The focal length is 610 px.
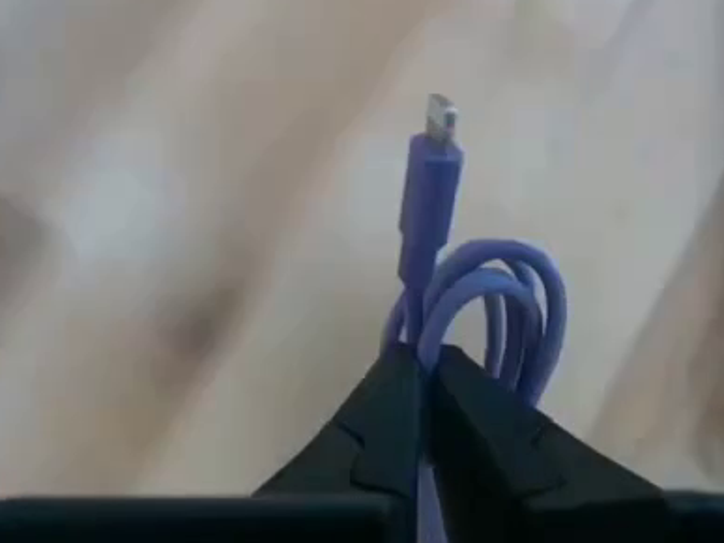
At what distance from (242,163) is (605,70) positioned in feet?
0.303

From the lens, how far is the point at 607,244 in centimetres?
14.9

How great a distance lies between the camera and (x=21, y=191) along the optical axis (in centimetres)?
12.8

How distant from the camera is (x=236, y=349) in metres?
0.134

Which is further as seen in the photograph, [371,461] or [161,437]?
[161,437]

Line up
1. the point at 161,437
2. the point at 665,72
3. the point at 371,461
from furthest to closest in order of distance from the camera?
the point at 665,72
the point at 161,437
the point at 371,461

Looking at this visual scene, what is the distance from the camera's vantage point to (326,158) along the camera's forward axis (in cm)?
13.8

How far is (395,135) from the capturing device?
141 mm

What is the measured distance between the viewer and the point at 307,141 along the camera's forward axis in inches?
5.43

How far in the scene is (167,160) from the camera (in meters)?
0.133

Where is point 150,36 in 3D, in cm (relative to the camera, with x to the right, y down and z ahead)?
(-4.6, -5.2, 13.3)

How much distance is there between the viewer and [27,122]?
129mm

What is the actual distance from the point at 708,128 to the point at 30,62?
0.162 meters

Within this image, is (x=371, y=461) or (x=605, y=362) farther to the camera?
(x=605, y=362)

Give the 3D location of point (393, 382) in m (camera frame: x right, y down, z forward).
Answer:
(0.005, 0.016, 0.088)

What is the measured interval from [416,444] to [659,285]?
0.352 feet

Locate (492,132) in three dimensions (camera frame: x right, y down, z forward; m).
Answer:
(0.031, -0.033, 0.145)

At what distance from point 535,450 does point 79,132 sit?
0.113 meters

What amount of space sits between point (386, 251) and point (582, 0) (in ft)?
0.263

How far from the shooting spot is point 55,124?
0.425ft

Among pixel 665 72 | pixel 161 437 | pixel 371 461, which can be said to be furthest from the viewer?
pixel 665 72
